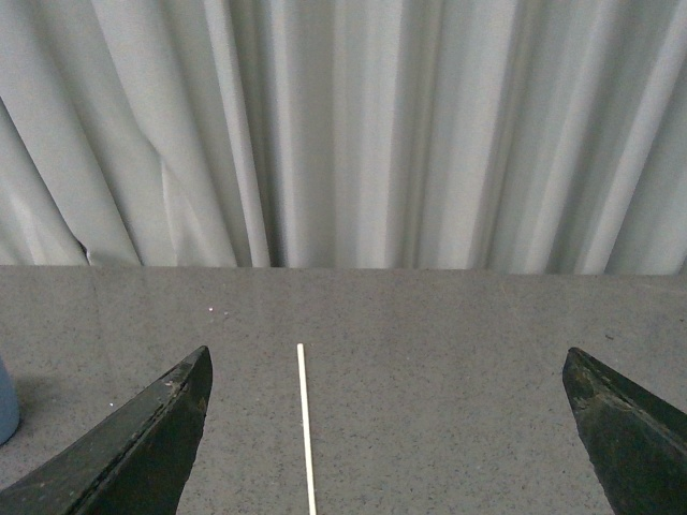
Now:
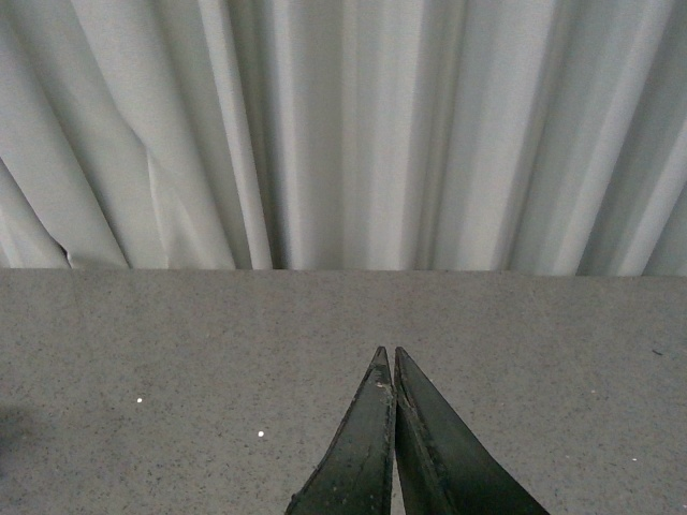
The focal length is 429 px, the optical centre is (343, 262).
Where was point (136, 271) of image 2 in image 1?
[148, 268]
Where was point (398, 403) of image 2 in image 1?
on the gripper
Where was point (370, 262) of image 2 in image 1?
[359, 260]
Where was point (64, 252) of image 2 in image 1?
[85, 251]
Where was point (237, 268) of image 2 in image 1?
[239, 266]
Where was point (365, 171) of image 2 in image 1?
[353, 178]
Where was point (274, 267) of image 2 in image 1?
[272, 265]
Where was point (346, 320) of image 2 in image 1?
[335, 309]
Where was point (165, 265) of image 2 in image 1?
[174, 263]
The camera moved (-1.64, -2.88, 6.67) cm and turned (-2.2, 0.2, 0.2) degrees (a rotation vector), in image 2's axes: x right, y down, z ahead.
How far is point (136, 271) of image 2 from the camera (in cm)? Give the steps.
In image 1: (148, 268)
Lens distortion: small
Without the rotation = (148, 268) rotated by (2.2, -0.2, -0.2) degrees = (146, 252)
Shift in y = 252 − 271 = -19 px
Pixels from centre = 252 − 262 = -10 px
Depth = (focal length × move down − pixels from centre × move ahead) / shift = (429 × (-2.88) − (-10) × 6.67) / (-19) = (-1235.52 − (-66.7)) / (-19) = -1168.82 / (-19) = 61.5 cm
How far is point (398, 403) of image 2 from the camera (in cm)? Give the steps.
In image 1: it moves with the camera, so can't triangulate
Depth ≈ 8.2 cm
